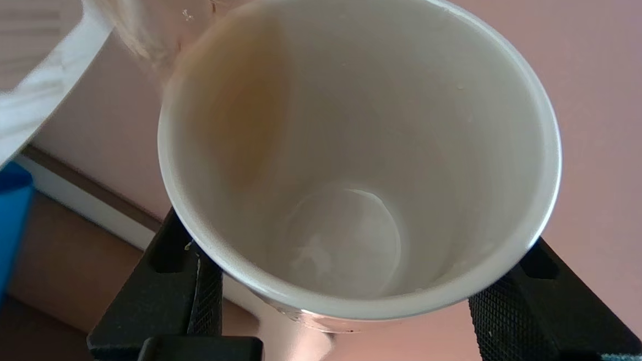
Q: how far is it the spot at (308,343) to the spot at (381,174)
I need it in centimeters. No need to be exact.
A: around 53 centimeters
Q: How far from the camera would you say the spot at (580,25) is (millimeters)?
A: around 259 millimeters
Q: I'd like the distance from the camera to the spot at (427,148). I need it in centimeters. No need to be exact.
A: around 11 centimeters
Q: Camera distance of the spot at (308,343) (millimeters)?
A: around 590 millimeters
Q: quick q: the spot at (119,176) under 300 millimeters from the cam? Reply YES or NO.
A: NO
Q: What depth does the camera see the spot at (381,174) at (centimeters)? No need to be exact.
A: around 14 centimeters
